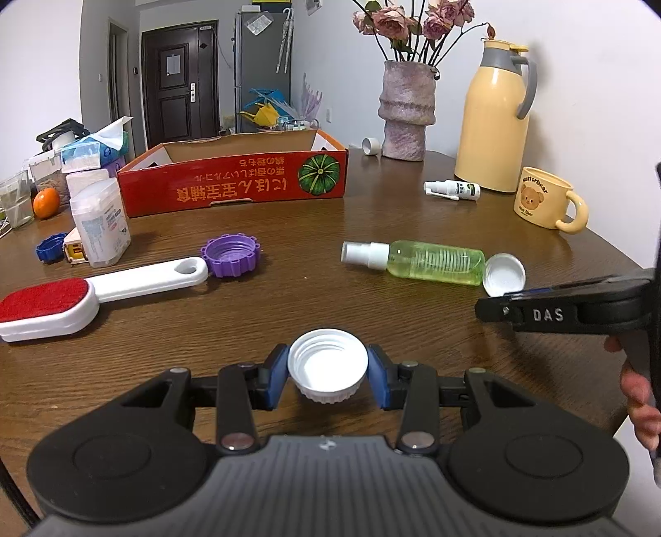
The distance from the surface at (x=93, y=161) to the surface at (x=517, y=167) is 821 millimeters.
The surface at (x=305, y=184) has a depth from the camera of 417 millimeters.
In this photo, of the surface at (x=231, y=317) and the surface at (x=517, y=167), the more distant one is the surface at (x=517, y=167).
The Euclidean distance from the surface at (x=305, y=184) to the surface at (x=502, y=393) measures 383 millimeters.
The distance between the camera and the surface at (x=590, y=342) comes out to 202 millimeters.
